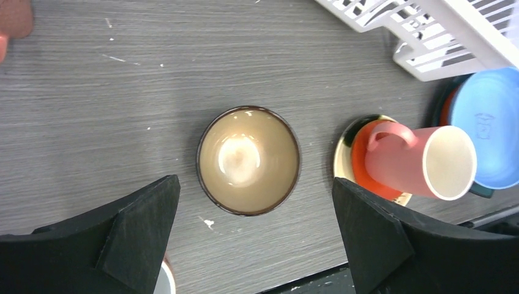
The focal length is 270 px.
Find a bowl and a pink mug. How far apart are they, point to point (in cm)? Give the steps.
Bowl: pixel (249, 153), depth ≈ 32.1 cm
Pink mug: pixel (420, 160), depth ≈ 27.5 cm
Difference across the image ≈ 18.1 cm
Depth difference = 32.1 - 27.5 = 4.6 cm
Total distance = √(difference across the image² + depth difference²) = √(18.1² + 4.6²) = 18.7 cm
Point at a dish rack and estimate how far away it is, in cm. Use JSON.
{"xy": [456, 33], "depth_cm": 29.0}
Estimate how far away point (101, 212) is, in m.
0.091
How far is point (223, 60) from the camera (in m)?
0.322
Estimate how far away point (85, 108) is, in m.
0.271
